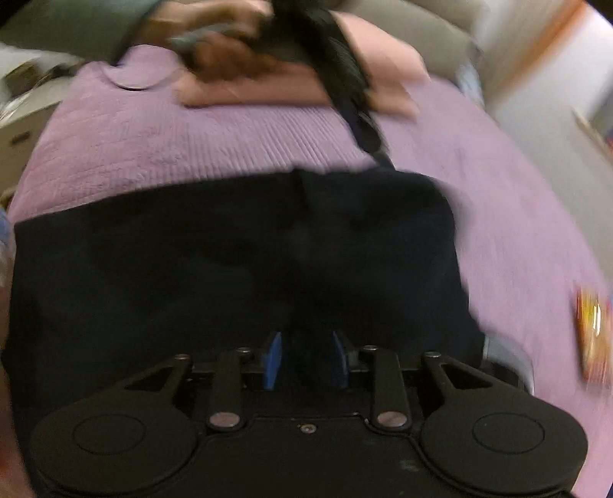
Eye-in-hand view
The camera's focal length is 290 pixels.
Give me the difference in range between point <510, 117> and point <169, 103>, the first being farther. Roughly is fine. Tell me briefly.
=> The gap is 957 millimeters.
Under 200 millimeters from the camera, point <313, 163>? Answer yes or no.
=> no
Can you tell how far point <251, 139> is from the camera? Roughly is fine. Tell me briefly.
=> Roughly 405 millimeters from the viewpoint.
